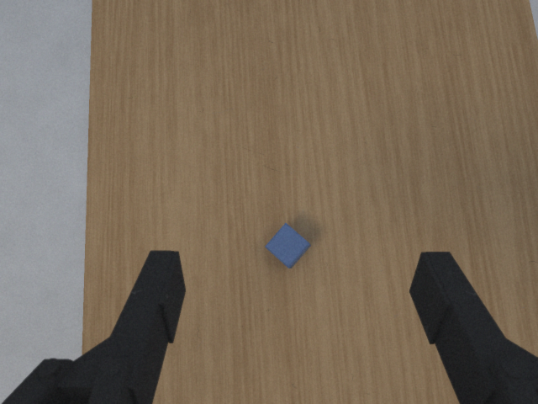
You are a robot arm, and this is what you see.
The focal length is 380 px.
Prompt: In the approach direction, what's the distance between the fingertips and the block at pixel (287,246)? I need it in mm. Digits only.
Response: 134

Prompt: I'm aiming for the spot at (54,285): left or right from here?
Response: left

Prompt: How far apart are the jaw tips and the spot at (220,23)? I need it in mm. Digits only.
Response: 323

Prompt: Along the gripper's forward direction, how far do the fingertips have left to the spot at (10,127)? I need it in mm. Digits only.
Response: 273

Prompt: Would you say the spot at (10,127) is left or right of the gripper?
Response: left

